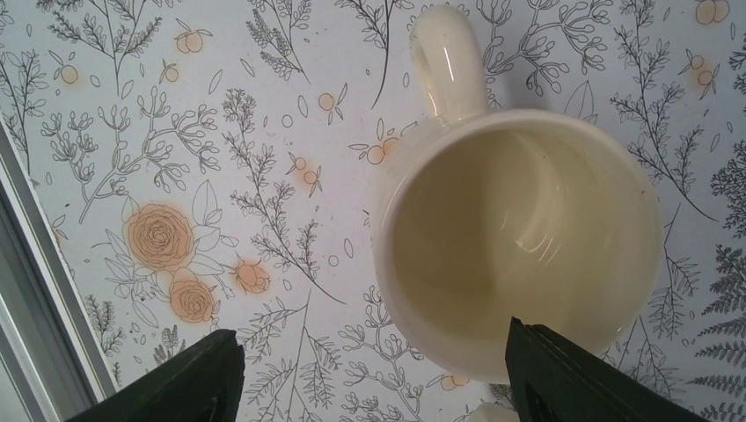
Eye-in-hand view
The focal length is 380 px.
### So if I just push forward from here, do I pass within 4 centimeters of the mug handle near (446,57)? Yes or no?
No.

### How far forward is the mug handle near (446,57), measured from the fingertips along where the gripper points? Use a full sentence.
Ignoring sideways offset, the mug handle near (446,57) is ahead of the fingertips along the gripper's pointing direction by 5.9 centimeters.

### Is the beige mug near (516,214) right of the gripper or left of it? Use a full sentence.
To line up with the beige mug near (516,214), the gripper must shift right.

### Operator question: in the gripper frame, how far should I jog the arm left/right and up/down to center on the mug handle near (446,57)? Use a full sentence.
The sideways and vertical offset from the gripper's axis to the mug handle near (446,57) is 1.9 centimeters to the right and 6.5 centimeters up.

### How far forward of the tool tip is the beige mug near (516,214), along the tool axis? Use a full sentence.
Depth-wise, along the approach, the beige mug near (516,214) lies in front of the fingers by 11.1 centimeters.

